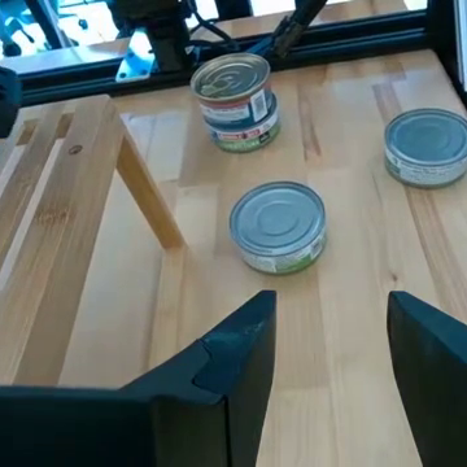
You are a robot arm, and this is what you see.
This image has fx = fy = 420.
the grey-topped can width estimate = 8.5 centimeters.
the grey-topped can observed depth = 36.5 centimeters.
